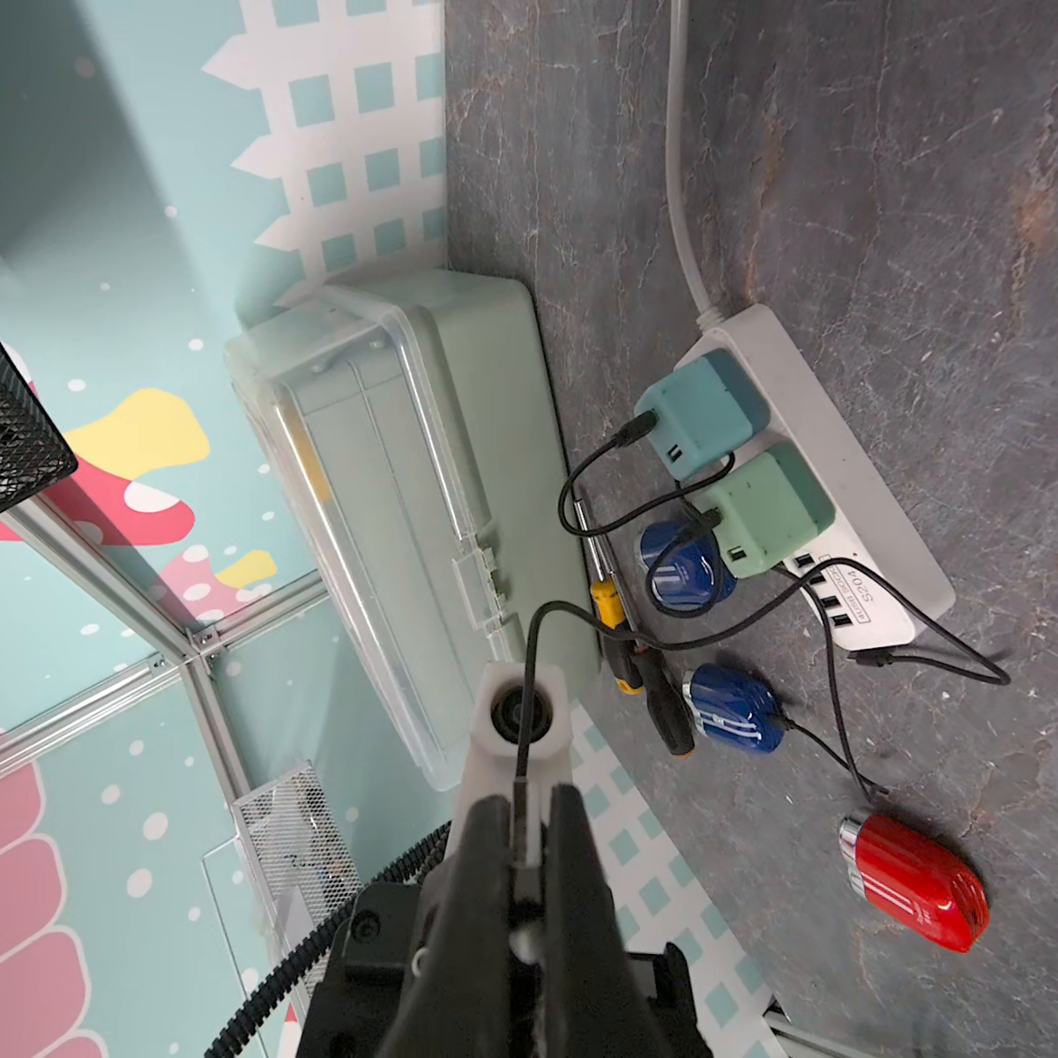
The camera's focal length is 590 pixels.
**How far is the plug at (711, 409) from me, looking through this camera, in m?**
0.261 m.

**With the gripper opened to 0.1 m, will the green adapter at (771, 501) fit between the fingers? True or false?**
True.

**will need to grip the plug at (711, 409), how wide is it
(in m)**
0.051 m.

